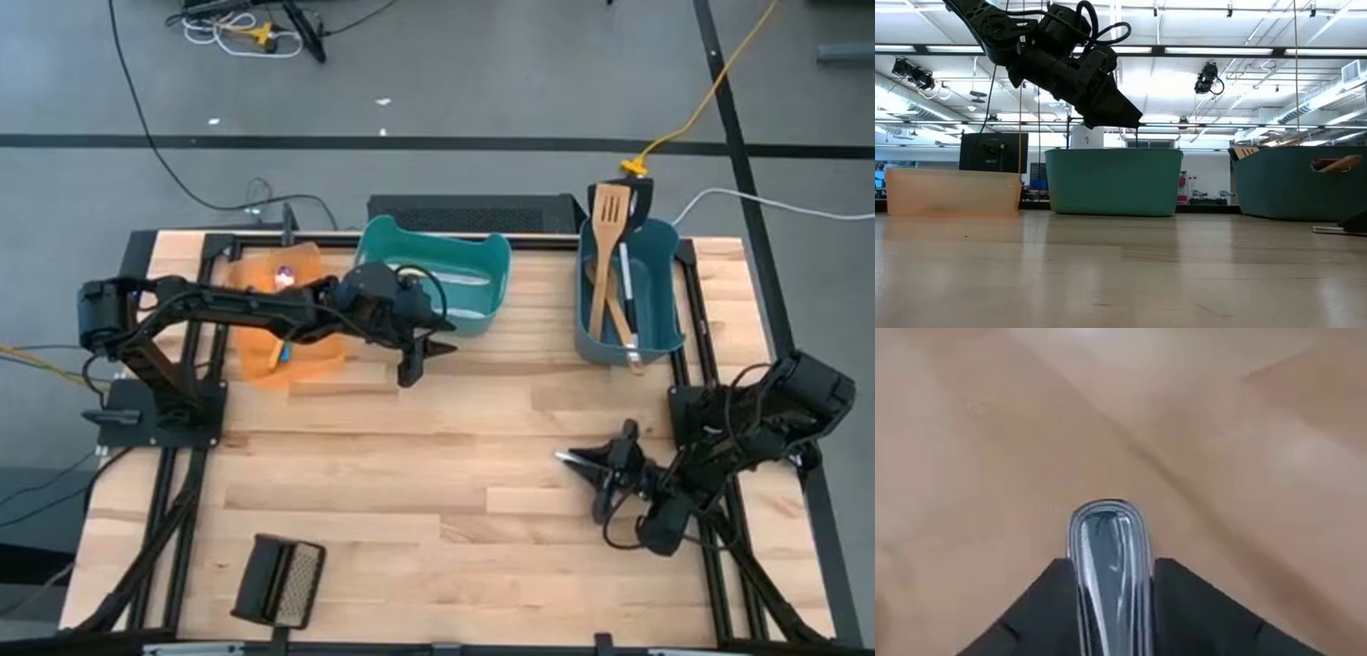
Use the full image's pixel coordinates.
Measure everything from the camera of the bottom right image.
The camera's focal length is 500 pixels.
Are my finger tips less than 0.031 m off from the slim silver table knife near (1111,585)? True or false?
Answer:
True
